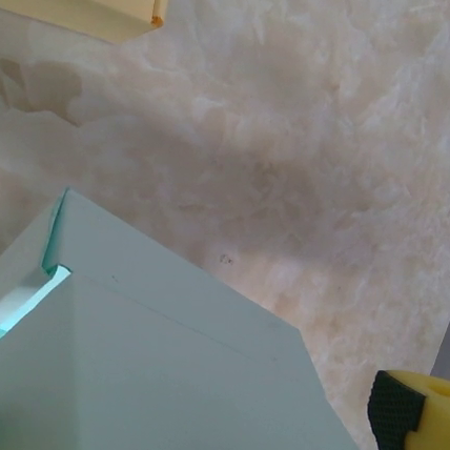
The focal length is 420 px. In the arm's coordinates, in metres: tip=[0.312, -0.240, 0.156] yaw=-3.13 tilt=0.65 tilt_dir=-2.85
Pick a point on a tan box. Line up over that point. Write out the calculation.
Tan box: at (68, 2)
Spot straight below the gripper: (105, 330)
Offset right in the picture: about 0.026 m, after correcting for the viewing angle (in raw pixels, the point is left of the landing spot)
Offset up in the picture: about 0.103 m
Picture right, in the arm's axes = (cos(yaw), sin(yaw)) = (cos(-3.13), sin(-3.13)) = (-1.000, -0.012)
Picture up, in the arm's axes = (-sin(yaw), cos(yaw)) = (0.012, -1.000)
Move = offset right * picture right + offset up * picture up = 0.026 * (-1.000, -0.012) + 0.103 * (0.012, -1.000) = (-0.025, -0.103) m
Target = tip + move = (0.312, -0.240) + (-0.025, -0.103) = (0.287, -0.343) m
Distance to move = sqrt((-0.025)^2 + (-0.103)^2) = 0.106 m
Lined up before moving (within 0.02 m)? 0.106 >= 0.02, so no
